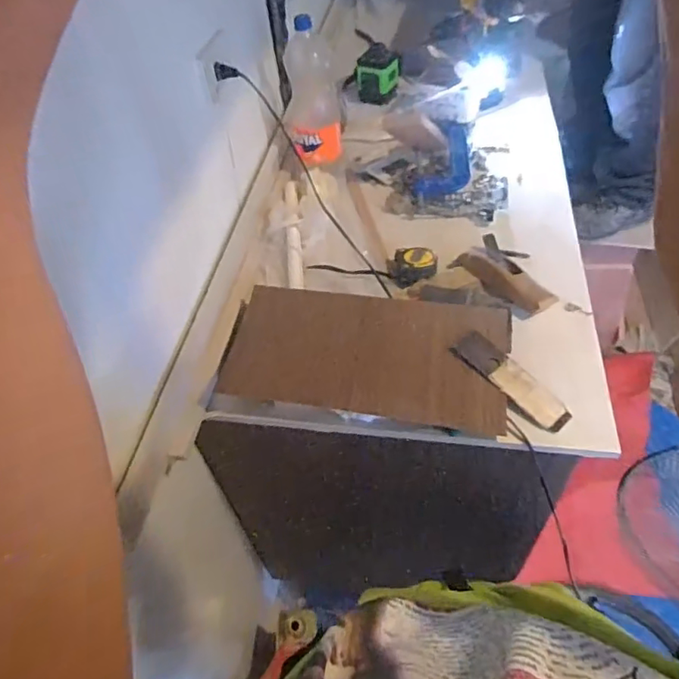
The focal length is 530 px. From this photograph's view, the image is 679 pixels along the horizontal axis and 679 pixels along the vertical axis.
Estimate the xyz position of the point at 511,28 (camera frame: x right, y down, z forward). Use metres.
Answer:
(0.367, -0.666, 1.132)

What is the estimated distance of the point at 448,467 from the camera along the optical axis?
2.341 feet

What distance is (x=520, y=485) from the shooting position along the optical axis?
689 millimetres

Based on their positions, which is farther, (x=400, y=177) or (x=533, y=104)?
(x=533, y=104)

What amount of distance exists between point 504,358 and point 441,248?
0.889 feet

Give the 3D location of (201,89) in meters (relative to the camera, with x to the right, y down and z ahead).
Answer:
(-0.200, -0.364, 0.767)

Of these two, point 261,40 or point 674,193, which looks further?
point 261,40

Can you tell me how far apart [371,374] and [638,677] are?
20.64 inches

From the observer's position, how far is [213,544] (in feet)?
2.932

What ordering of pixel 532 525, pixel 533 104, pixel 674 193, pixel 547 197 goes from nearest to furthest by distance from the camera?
pixel 674 193 → pixel 532 525 → pixel 547 197 → pixel 533 104

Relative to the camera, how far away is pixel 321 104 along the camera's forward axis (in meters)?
1.006

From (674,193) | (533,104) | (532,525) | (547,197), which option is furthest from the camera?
(533,104)

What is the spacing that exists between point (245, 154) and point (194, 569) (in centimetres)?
71.3

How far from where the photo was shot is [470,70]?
1.148 meters

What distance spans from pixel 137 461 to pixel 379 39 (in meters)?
1.066

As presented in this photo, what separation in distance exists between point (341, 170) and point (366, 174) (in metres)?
0.055

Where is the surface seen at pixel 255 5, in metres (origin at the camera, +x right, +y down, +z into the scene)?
(-0.157, -0.618, 0.975)

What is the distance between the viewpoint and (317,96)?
1.001m

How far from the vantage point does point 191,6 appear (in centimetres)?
71.3

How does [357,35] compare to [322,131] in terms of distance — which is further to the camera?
[357,35]

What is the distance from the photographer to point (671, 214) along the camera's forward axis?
269mm

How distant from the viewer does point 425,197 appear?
0.989 m

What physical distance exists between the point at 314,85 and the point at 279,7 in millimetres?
217
